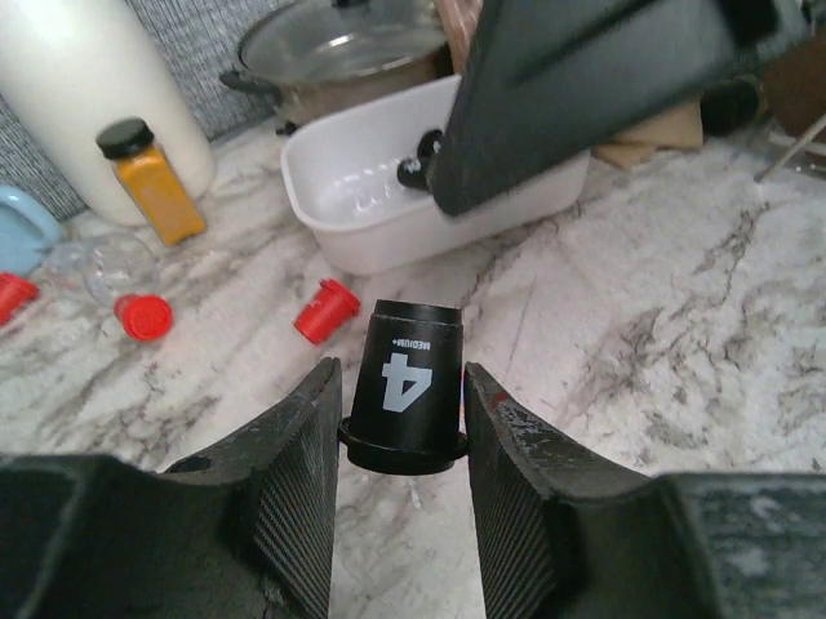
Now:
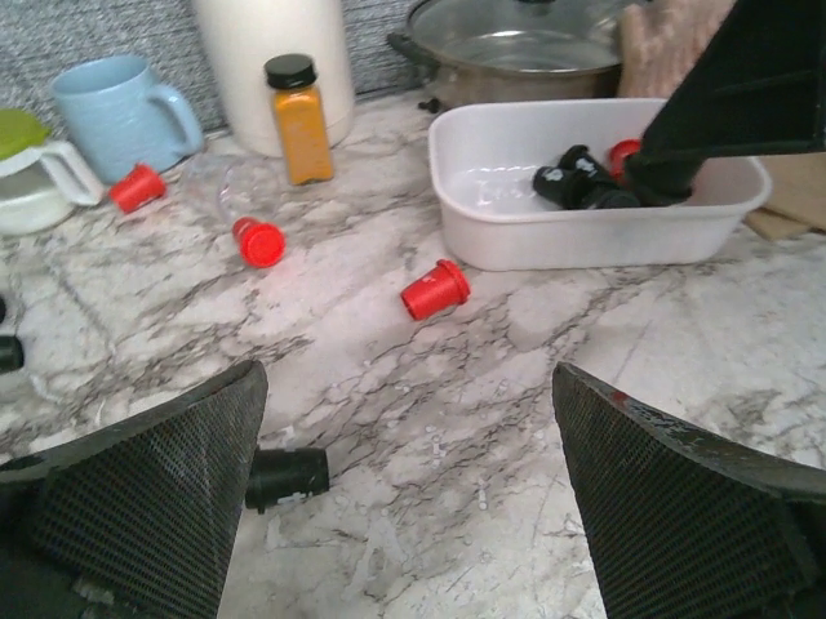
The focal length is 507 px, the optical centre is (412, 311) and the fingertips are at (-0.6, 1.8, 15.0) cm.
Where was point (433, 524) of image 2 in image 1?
[374, 539]
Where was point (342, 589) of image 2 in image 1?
out of view
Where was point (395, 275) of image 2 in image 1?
[288, 306]
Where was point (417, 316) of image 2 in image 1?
[315, 341]
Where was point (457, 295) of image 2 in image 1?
[347, 310]
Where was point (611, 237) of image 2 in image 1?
[480, 212]
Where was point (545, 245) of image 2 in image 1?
[420, 236]
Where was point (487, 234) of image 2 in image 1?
[362, 242]
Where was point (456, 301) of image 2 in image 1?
[348, 315]
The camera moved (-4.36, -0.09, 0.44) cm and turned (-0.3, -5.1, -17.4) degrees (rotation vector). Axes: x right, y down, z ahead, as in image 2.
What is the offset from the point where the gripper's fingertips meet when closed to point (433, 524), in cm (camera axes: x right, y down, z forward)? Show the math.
Same point in image 1: (374, 539)
Lens distortion: small
Without the rotation = (374, 539) rotated by (0.3, 5.1, 17.4) degrees = (353, 519)
Disparity in x = 353 - 433 = -80 px
Pixels from centre = 353 - 412 = -59 px
Depth = (focal length · move right - pixels from centre · move ahead) / disparity = (507 · (-4.36) - (-59) · 0.44) / (-80) = (-2210.52 - (-25.96)) / (-80) = -2184.56 / (-80) = 27.3 cm
Right of the camera = (x - centre x) · depth / focal length = (433 - 412) · 27.3 / 507 = 1.1 cm
Down from the camera = (y - centre y) · depth / focal length = (524 - 311) · 27.3 / 507 = 11.5 cm
From the fingertips = (right, down, depth) - fingertips = (1.1, 11.5, 27.3) - (-0.6, 1.8, 15.0) = (1.7, 9.7, 12.3) cm
Is that point where the fingertips would close? no
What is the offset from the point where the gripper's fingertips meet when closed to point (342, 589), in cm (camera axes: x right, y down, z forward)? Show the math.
Same point in image 1: out of view, so can't triangulate
Depth ≈ 25.2 cm
Right of the camera ≈ -3.5 cm
Down from the camera ≈ 14.0 cm
From the fingertips = (right, down, depth) - fingertips = (-3.5, 14.0, 25.2) - (-0.6, 1.8, 15.0) = (-2.9, 12.2, 10.2) cm
Is that point where the fingertips would close? no
